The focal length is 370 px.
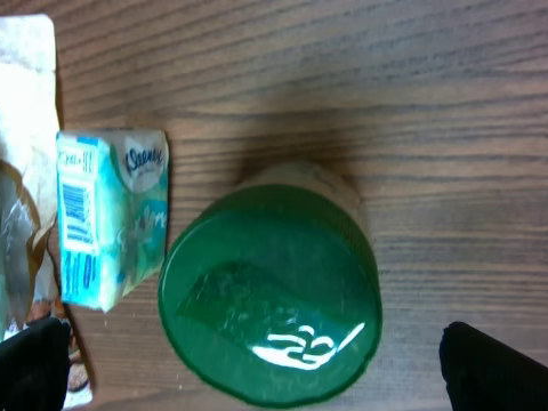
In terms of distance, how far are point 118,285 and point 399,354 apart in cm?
14.3

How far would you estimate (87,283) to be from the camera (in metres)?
0.152

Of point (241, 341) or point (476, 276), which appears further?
point (476, 276)

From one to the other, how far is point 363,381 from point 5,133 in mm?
230

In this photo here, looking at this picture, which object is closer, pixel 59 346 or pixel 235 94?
pixel 59 346

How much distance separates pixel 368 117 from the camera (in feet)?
0.548

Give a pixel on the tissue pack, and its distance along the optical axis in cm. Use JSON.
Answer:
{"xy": [113, 217], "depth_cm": 14.6}

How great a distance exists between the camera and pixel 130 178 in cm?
15.1

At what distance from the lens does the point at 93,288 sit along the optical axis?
152mm

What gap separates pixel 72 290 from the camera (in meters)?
0.154

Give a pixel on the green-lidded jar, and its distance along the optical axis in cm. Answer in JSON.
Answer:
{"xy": [267, 290], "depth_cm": 10.3}

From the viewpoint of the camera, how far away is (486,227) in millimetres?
170

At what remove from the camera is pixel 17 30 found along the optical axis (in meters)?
0.181

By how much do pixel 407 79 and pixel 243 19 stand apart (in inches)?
3.03

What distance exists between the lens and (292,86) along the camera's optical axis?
16.9 cm

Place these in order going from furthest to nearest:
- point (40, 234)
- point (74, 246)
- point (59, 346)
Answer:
point (40, 234) → point (74, 246) → point (59, 346)

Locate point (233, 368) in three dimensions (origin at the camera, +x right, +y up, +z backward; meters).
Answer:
(-0.012, -0.049, -0.110)

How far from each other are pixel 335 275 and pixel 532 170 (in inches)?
4.67

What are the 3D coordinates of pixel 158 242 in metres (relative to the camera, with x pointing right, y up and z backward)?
(-0.059, -0.019, -0.188)
